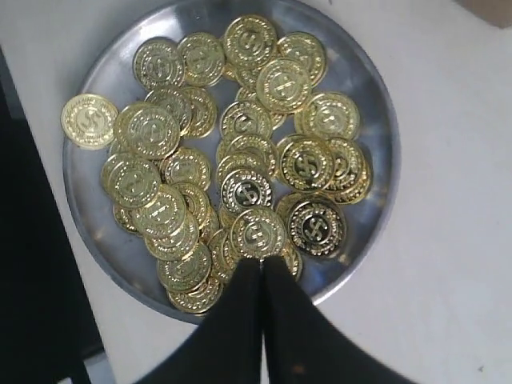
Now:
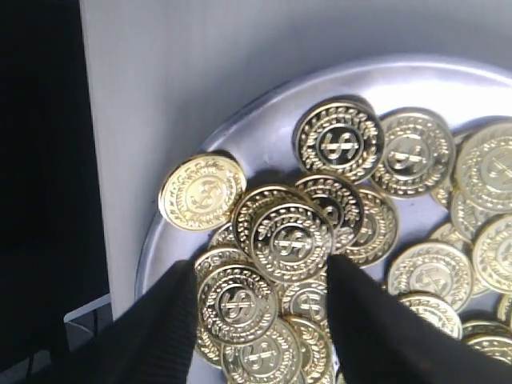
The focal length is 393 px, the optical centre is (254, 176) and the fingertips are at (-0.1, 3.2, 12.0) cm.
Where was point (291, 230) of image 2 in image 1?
[149, 125]
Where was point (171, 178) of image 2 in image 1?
[63, 113]
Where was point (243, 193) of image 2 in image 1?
[117, 115]
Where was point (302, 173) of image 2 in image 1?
[147, 92]
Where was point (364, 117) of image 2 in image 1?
[162, 46]
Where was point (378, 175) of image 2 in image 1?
[189, 77]
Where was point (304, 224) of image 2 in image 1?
[154, 118]
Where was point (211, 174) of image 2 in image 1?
[89, 107]
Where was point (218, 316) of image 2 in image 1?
[124, 194]
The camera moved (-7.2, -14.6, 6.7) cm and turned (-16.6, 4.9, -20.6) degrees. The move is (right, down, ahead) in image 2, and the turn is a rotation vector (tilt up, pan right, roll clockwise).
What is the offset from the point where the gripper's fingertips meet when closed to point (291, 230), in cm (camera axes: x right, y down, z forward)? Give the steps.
Same point in image 1: (149, 125)
Lens distortion: small
With the camera's turn undone = (149, 125) rotated by (16.6, -4.9, 20.6) degrees = (150, -46)
Disparity in y = -46 - 230 = -276 px
Pixels from centre = -46 - 176 = -222 px
Depth = (focal length × move down - pixels from centre × move ahead) / disparity = (393 × (-14.6) - (-222) × 6.7) / (-276) = (-5737.8 - (-1487.4)) / (-276) = -4250.4 / (-276) = 15.4 cm
Right of the camera = (x - centre x) × depth / focal length = (291 - 254) × 15.4 / 393 = 1.4 cm
Down from the camera = (y - centre y) × depth / focal length = (230 - 176) × 15.4 / 393 = 2.1 cm
From the fingertips = (right, down, depth) - fingertips = (1.4, 2.1, 15.4) - (-0.1, 3.2, 12.0) = (1.5, -1.1, 3.4) cm
Between the fingers? no
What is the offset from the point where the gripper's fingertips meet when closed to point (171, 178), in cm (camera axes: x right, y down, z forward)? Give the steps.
Same point in image 1: (63, 113)
Lens distortion: small
With the camera's turn undone = (63, 113) rotated by (16.6, -4.9, 20.6) degrees = (56, -102)
Disparity in y = -102 - 178 = -280 px
Pixels from centre = -102 - 176 = -278 px
Depth = (focal length × move down - pixels from centre × move ahead) / disparity = (393 × (-14.6) - (-278) × 6.7) / (-280) = (-5737.8 - (-1862.6)) / (-280) = -3875.2 / (-280) = 13.8 cm
Right of the camera = (x - centre x) × depth / focal length = (171 - 254) × 13.8 / 393 = -2.9 cm
Down from the camera = (y - centre y) × depth / focal length = (178 - 176) × 13.8 / 393 = 0.1 cm
From the fingertips = (right, down, depth) - fingertips = (-2.9, 0.1, 13.8) - (-0.1, 3.2, 12.0) = (-2.8, -3.1, 1.8) cm
Between the fingers? no
